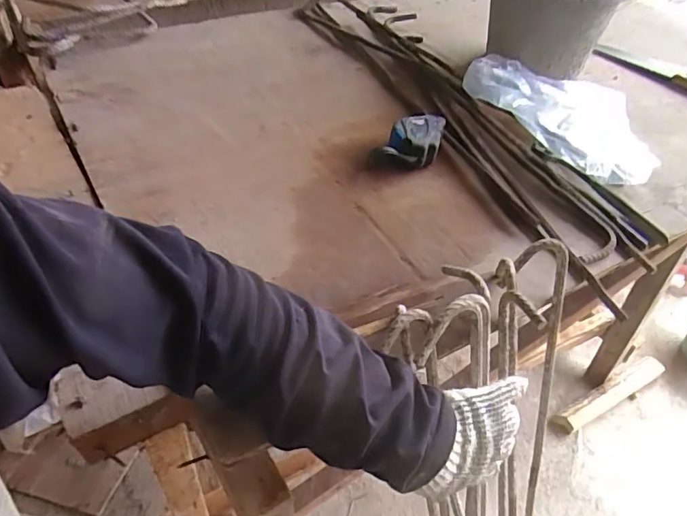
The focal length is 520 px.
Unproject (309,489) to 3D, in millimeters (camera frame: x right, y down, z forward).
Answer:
(-64, 445, 988)

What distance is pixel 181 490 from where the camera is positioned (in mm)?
750

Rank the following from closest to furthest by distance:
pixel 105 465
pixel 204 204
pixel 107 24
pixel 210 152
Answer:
pixel 204 204
pixel 210 152
pixel 107 24
pixel 105 465

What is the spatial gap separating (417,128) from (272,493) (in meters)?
0.469

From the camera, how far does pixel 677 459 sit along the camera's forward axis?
1.392 metres

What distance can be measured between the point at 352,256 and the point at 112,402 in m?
0.264

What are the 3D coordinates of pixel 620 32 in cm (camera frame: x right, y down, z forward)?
(57.9, -47.0, 108.3)

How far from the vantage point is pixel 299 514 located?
98.3 cm

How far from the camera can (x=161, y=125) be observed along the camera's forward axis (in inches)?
29.40

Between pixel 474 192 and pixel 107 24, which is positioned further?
pixel 107 24

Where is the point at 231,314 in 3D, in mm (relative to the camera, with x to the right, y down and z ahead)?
(-73, 38, 352)

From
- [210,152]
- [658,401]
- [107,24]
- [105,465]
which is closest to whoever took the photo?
[210,152]

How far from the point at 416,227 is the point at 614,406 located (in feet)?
4.009

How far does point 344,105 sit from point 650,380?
4.399ft

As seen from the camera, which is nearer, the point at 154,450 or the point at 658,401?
the point at 154,450

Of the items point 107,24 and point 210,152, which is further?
point 107,24

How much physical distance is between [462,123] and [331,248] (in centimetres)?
33.3

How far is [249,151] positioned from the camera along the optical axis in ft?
2.291

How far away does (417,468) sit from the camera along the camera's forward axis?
15.20 inches

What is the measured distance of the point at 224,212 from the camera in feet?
1.989

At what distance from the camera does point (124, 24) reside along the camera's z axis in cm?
82.9

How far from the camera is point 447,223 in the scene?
628mm

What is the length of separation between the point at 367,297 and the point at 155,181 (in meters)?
0.296
